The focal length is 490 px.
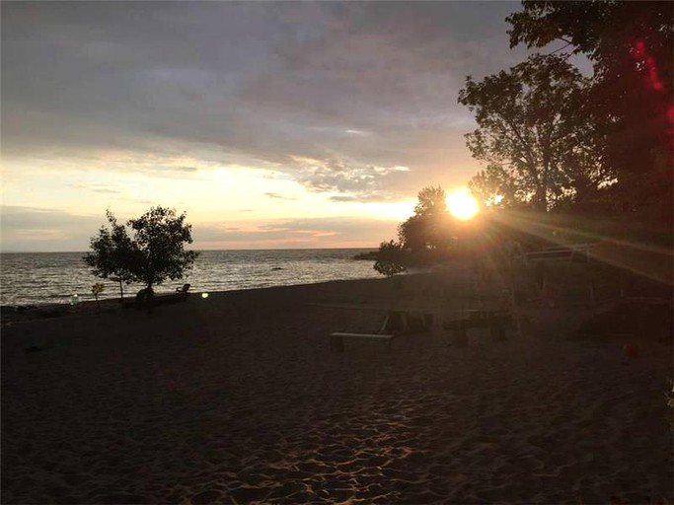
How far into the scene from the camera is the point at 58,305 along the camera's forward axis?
130ft

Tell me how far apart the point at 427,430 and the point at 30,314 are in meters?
34.4

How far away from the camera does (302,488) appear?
223 inches

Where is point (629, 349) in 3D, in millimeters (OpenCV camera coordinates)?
(6683, 2224, 11234)

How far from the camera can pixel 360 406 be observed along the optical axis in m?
8.66

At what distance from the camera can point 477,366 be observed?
1129 centimetres

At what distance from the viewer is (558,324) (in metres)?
17.1

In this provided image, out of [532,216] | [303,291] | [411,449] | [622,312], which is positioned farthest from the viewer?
[303,291]

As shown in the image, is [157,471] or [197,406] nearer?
[157,471]

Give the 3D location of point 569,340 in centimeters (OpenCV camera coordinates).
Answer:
(658, 249, 1387)

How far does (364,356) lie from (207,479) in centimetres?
751

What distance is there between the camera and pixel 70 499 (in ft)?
18.5

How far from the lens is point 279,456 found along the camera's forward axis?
21.8 feet

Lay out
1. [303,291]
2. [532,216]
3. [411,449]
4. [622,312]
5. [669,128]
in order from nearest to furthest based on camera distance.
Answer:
[411,449] → [669,128] → [622,312] → [532,216] → [303,291]

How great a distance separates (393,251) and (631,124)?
30.9 m

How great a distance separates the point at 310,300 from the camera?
30594 millimetres

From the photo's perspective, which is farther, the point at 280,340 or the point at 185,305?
the point at 185,305

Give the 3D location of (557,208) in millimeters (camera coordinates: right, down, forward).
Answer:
(12178, -2430, 27172)

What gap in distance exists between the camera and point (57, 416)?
8.90 metres

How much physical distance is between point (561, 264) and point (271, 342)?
78.5 feet

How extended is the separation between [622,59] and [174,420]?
9.56 meters

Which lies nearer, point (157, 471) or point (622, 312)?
point (157, 471)

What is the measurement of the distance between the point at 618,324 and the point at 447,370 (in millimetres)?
6450
